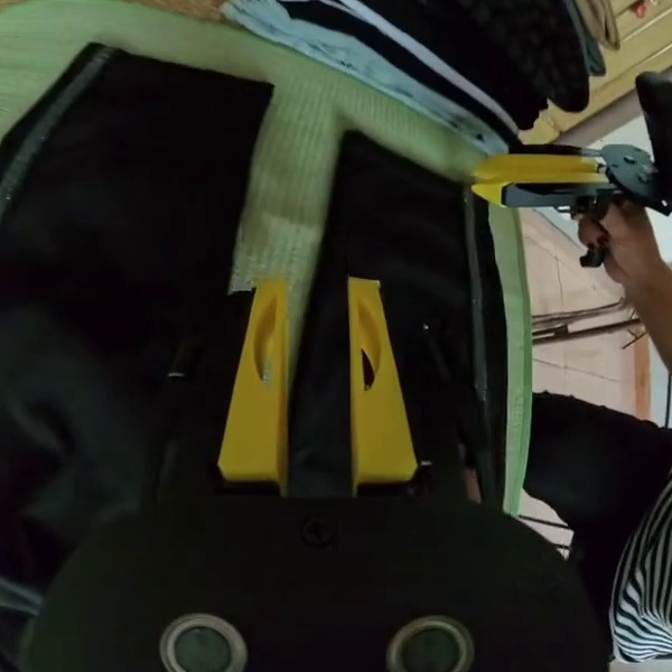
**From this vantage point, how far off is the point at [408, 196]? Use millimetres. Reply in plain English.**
The range from the camera to the point at [408, 196] is 273 millimetres.

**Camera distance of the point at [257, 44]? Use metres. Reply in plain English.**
The depth of the point at [257, 44] is 0.224 metres.

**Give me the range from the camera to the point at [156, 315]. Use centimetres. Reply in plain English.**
The camera sees the point at [156, 315] at a depth of 17.5 centimetres.

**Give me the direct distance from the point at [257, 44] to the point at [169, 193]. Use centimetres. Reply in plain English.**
As the crow flies, the point at [257, 44] to the point at [169, 193] is 20.5 centimetres.

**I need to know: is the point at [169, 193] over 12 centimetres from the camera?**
Yes

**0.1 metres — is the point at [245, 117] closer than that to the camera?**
No

